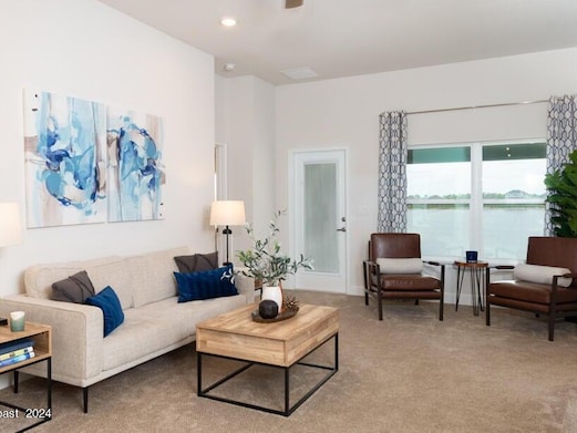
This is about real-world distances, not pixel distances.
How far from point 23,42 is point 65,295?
1856 mm

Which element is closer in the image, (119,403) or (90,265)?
(119,403)

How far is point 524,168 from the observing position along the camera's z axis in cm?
593

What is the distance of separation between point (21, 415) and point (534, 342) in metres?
4.18

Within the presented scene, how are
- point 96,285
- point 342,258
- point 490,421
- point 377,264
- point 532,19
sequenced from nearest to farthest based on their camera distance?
point 490,421 < point 96,285 < point 532,19 < point 377,264 < point 342,258

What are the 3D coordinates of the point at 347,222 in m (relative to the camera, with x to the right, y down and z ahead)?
(0.80, 0.08, 6.83)

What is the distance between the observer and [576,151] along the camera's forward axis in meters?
5.26

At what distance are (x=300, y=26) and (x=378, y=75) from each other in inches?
83.9

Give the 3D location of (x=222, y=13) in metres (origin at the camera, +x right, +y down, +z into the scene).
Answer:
(-0.60, -1.81, 4.38)

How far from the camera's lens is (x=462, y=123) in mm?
6169

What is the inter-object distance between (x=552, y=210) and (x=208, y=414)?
4.41 meters

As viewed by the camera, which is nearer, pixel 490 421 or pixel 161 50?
pixel 490 421

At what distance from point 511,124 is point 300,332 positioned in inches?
164

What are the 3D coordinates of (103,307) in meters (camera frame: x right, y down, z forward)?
(-1.21, 0.59, 3.16)

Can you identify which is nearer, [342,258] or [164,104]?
[164,104]

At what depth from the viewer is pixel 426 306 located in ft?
20.0

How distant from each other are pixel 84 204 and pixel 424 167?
4.27m

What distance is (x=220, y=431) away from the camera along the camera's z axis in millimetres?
2761

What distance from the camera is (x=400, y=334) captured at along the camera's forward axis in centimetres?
480

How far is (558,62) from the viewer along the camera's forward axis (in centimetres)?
569

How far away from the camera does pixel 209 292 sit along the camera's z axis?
4313 millimetres

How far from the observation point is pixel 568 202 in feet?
17.2

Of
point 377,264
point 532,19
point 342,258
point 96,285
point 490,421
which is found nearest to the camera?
point 490,421
